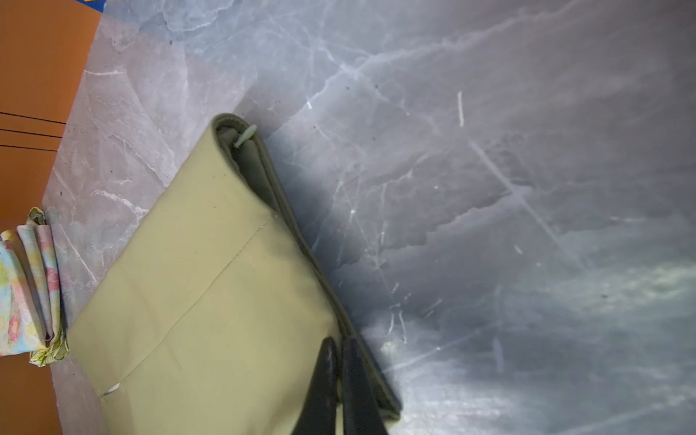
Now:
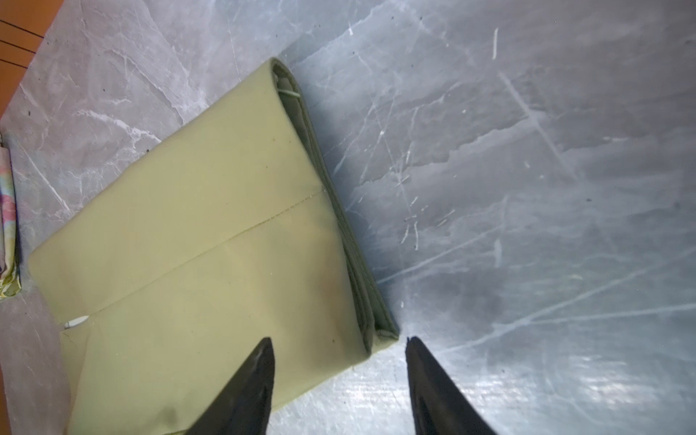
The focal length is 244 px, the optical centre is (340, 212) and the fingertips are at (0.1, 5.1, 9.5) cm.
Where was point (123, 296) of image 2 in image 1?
[142, 359]
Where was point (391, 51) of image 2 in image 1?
[350, 123]
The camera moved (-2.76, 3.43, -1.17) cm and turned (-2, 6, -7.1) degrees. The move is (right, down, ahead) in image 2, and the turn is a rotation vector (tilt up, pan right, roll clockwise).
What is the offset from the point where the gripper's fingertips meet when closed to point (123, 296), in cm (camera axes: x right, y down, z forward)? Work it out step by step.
Same point in image 1: (142, 359)
Lens distortion: small, but non-square pixels can throw off triangulation
Estimated depth ≈ 20.6 cm
Right of the camera ≈ -18.4 cm
Down from the camera ≈ 6.7 cm
From the fingertips = (right, down, depth) - fingertips = (-18.4, 6.7, 20.6) - (0.1, 5.1, 9.5) = (-18.5, 1.6, 11.1) cm
Between the fingers? no
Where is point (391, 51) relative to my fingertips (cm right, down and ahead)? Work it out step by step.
Same point in image 1: (350, 123)
Lens distortion: small, but non-square pixels can throw off triangulation
Estimated depth ≈ 12.4 cm
Right of the camera ≈ 2.6 cm
Down from the camera ≈ -7.6 cm
From the fingertips = (right, down, depth) - fingertips = (2.6, -7.6, 12.4) - (0.1, 5.1, 9.5) = (2.5, -12.7, 2.9) cm
Between the fingers? no
